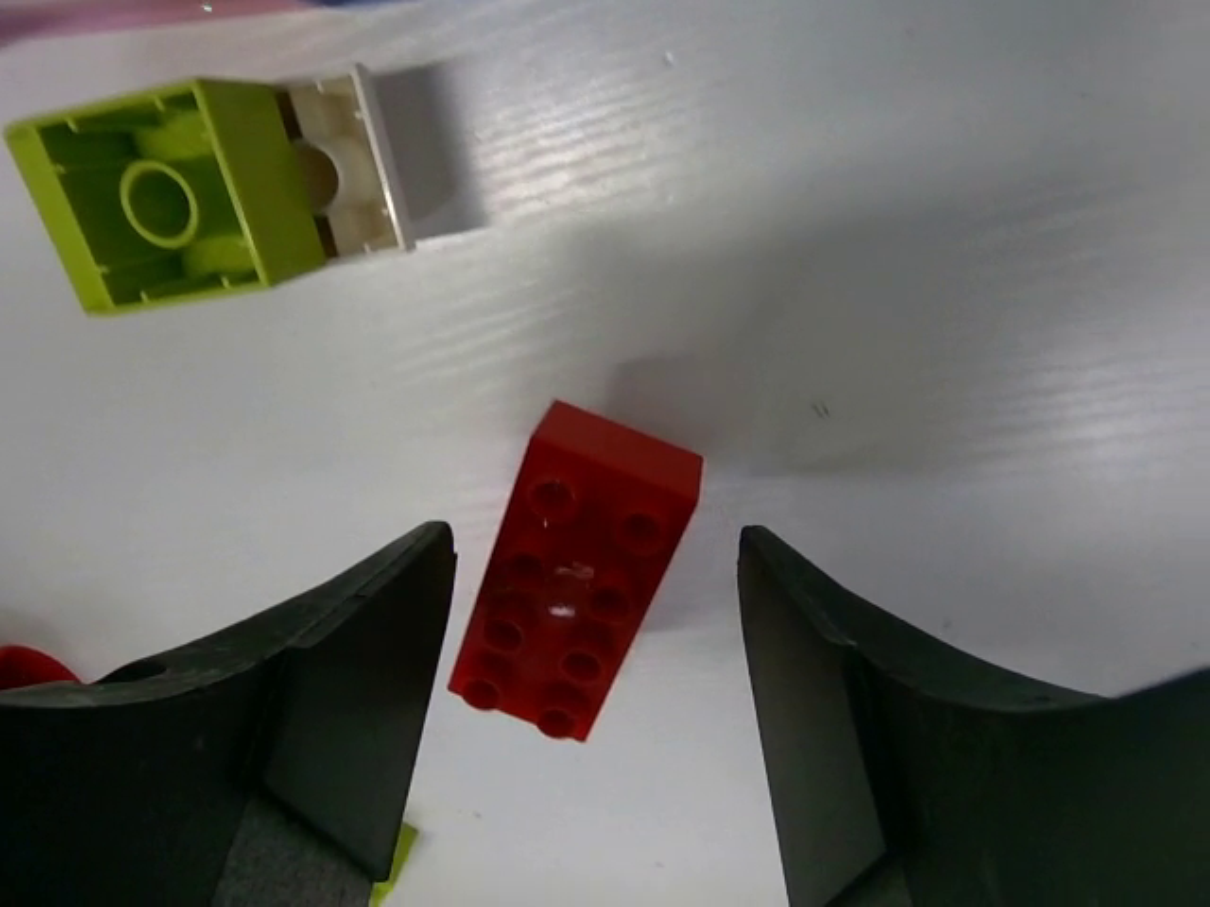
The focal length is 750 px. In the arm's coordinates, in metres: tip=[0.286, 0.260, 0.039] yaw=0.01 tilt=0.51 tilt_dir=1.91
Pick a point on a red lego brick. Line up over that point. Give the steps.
Red lego brick: pixel (602, 501)
Going straight down, the gripper lands at: (592, 543)
Offset right in the image ≈ 0.006 m
Offset up in the image ≈ 0.019 m
Image right, in the arm's axes = (cos(yaw), sin(yaw)) = (cos(0.01), sin(0.01)) = (1.000, 0.010)
Image up, in the arm's axes = (-sin(yaw), cos(yaw)) = (-0.010, 1.000)
Move = offset right · image right + offset up · image up = 0.006 · (1.000, 0.010) + 0.019 · (-0.010, 1.000) = (0.006, 0.019) m
Target = tip + move = (0.286, 0.260) + (0.006, 0.019) = (0.292, 0.279) m
Distance to move = √(0.006² + 0.019²) = 0.01992 m
Lined up to begin with (within 0.02 m)? 0.01992 < 0.02, so yes
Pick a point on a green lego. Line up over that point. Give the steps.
Green lego: pixel (171, 189)
Going straight down, the gripper lands at: (592, 543)
Offset right in the image ≈ -0.067 m
Offset up in the image ≈ 0.069 m
Image right, in the arm's axes = (cos(yaw), sin(yaw)) = (cos(0.01), sin(0.01)) = (1.000, 0.010)
Image up, in the arm's axes = (-sin(yaw), cos(yaw)) = (-0.010, 1.000)
Move = offset right · image right + offset up · image up = -0.067 · (1.000, 0.010) + 0.069 · (-0.010, 1.000) = (-0.068, 0.068) m
Target = tip + move = (0.286, 0.260) + (-0.068, 0.068) = (0.218, 0.328) m
Distance to move = √((-0.068)² + 0.068²) = 0.096 m
Lined up to begin with (within 0.02 m)? 0.096 ≥ 0.02, so no
